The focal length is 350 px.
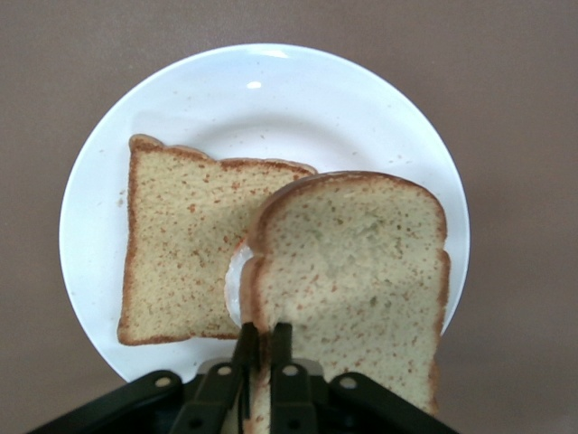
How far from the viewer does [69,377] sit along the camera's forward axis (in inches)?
9.48

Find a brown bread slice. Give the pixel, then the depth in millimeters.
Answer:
(181, 243), 190 millimeters

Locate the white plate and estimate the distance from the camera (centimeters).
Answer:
(271, 90), 18.2 centimeters

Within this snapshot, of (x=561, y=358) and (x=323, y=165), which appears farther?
(x=561, y=358)

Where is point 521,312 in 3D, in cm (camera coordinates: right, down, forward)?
(16.3, 6.6, 24.5)

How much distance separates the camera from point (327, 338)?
0.533 feet

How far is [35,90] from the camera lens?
199mm

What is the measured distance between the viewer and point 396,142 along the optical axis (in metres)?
0.187

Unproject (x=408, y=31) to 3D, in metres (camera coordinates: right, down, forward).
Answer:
(0.068, -0.108, 0.200)

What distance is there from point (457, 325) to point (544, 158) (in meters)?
0.124

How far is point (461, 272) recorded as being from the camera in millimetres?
198

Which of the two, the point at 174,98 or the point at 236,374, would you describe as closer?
the point at 236,374

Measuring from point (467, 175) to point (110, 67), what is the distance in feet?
0.737

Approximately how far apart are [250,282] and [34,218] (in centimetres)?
15.9

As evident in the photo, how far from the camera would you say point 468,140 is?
216 mm

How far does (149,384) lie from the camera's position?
0.107 m

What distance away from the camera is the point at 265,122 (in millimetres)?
195

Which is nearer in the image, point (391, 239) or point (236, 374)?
point (236, 374)

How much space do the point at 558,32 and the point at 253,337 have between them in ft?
0.794
